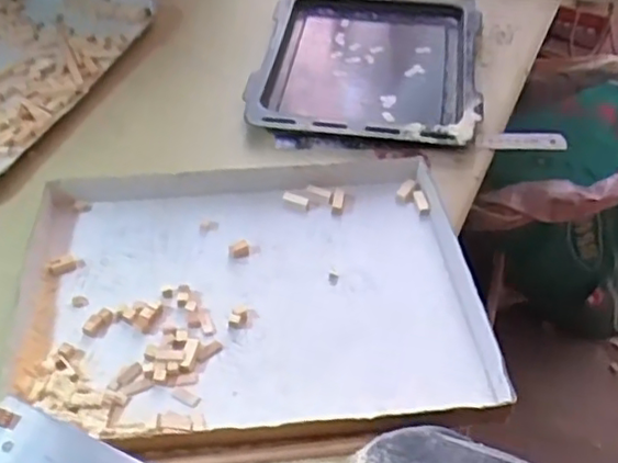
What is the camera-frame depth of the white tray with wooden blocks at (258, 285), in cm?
63.2
